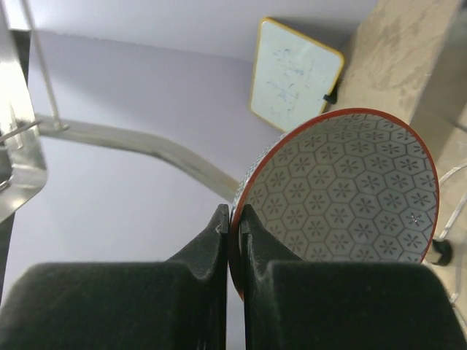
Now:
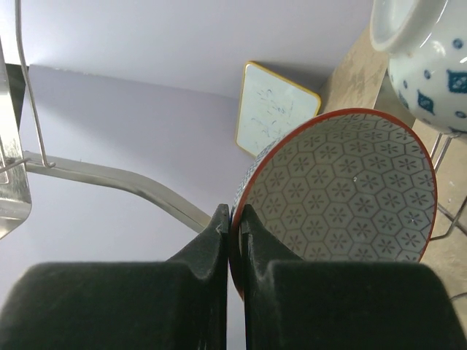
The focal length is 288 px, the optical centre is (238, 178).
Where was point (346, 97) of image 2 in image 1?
[375, 53]
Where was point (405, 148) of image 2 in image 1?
moved
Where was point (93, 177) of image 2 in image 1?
[110, 140]
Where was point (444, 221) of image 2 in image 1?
out of view
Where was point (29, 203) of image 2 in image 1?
[45, 170]
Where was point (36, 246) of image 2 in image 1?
[55, 216]
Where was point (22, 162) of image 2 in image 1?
[34, 125]
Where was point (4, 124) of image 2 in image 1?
[10, 82]
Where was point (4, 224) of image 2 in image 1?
[20, 193]
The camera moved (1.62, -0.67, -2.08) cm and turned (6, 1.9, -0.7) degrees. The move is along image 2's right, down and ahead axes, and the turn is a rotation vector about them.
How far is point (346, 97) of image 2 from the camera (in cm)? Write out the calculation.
In image 1: (375, 53)
Lens distortion: small
With the camera's turn undone = (375, 53) rotated by (-6, -1.9, 0.7) degrees = (360, 90)
Disparity in x = 360 − 346 = 14 px
Pixels from centre = 360 − 238 = 122 px
Depth = (focal length × move right − pixels from centre × move ahead) ÷ disparity = (288 × 1.62 − 122 × (-2.08)) ÷ 14 = (466.56 − (-253.76)) ÷ 14 = 720.32 ÷ 14 = 51.5 cm
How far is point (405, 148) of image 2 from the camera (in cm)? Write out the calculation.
In image 1: it moved, so can't triangulate
Estimated depth ≈ 15.3 cm
